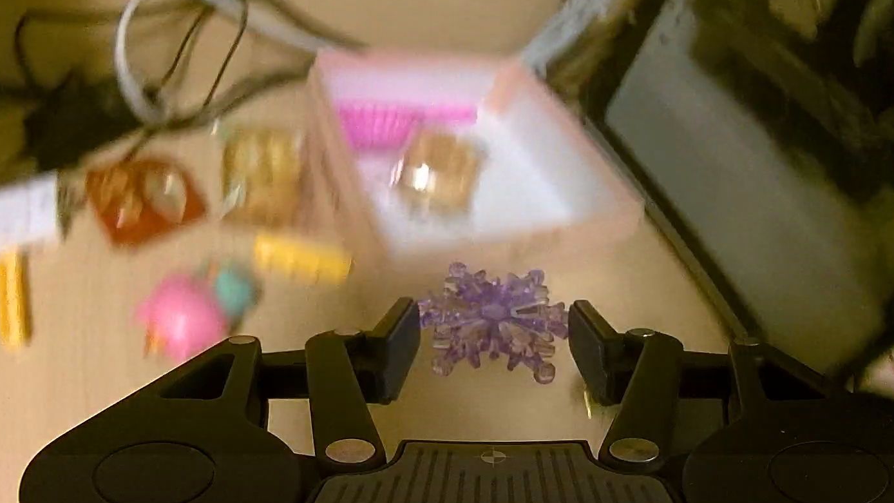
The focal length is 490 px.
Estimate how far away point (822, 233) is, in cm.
30.3
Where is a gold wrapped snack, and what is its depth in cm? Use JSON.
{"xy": [436, 172], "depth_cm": 34.4}
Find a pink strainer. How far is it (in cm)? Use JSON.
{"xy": [400, 124], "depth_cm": 36.6}
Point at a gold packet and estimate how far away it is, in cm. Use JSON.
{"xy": [262, 175], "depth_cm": 28.7}
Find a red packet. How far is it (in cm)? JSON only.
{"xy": [143, 201], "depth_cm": 25.2}
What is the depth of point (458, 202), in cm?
35.1
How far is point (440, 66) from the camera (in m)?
0.403
